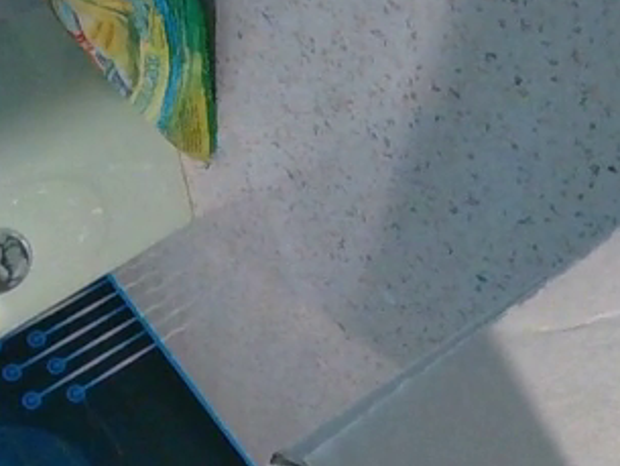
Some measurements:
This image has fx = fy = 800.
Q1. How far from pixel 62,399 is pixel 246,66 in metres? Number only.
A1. 0.581

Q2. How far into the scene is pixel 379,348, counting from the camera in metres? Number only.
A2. 0.378

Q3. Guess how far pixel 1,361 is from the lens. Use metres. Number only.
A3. 0.833

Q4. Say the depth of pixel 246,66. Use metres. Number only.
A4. 0.346

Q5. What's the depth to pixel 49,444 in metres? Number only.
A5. 0.799

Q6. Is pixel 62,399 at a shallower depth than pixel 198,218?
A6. No

